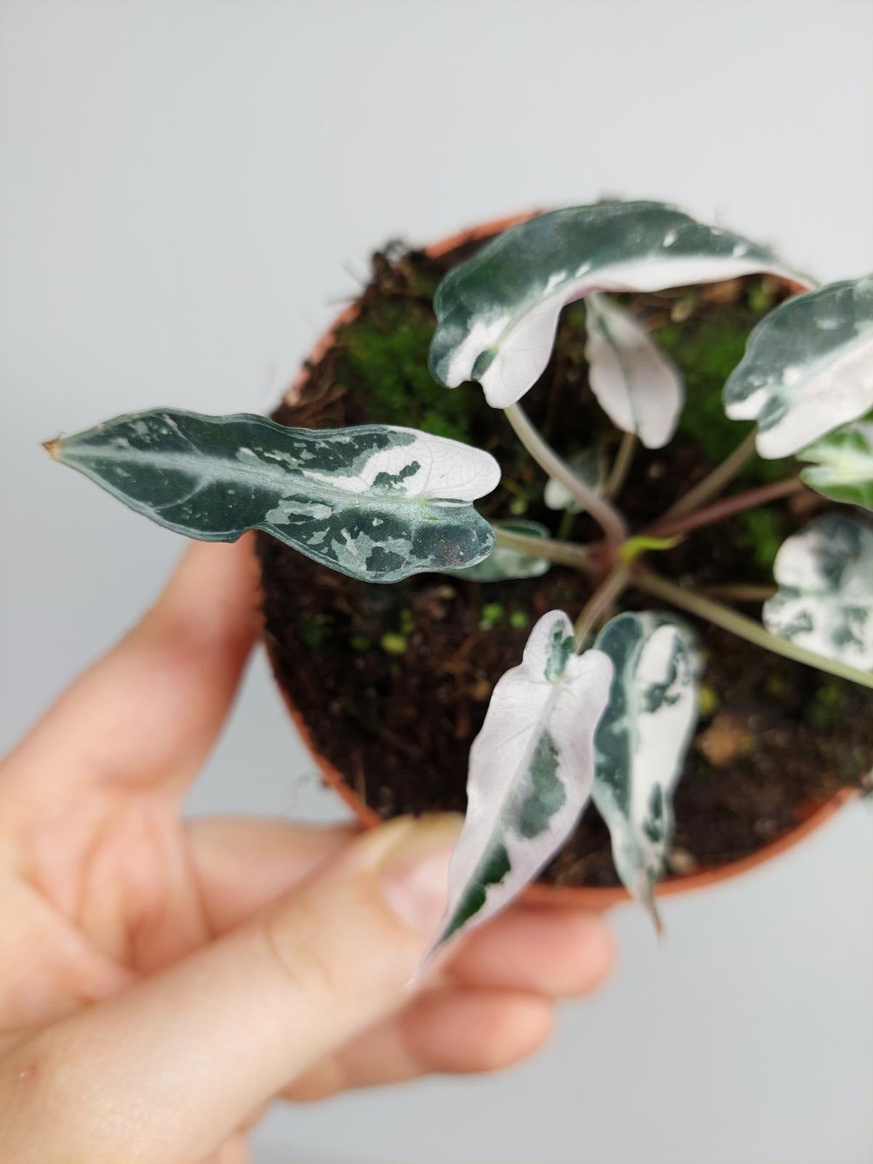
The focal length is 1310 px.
(1) 0.2 m of clearance, enough for the terracotta pot?
Solution: yes
